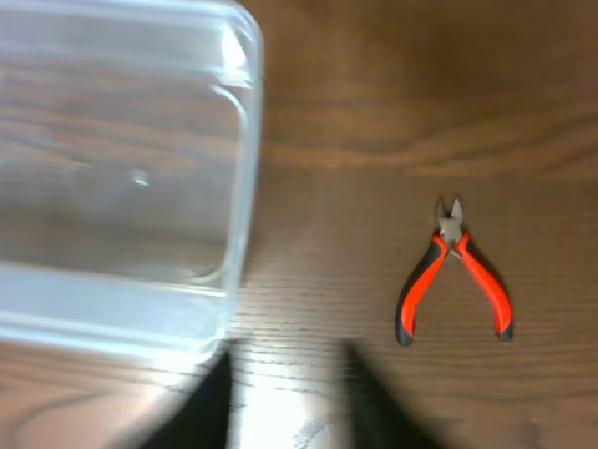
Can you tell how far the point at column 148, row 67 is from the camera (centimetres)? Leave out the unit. 30.1
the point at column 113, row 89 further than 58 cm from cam No
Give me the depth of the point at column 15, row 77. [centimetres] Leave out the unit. 30.5
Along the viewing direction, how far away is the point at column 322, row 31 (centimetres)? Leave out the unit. 29.4
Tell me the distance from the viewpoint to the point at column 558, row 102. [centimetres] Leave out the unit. 29.1
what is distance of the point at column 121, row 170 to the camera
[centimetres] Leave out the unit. 30.6
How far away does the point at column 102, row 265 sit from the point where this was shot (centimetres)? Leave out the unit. 31.1
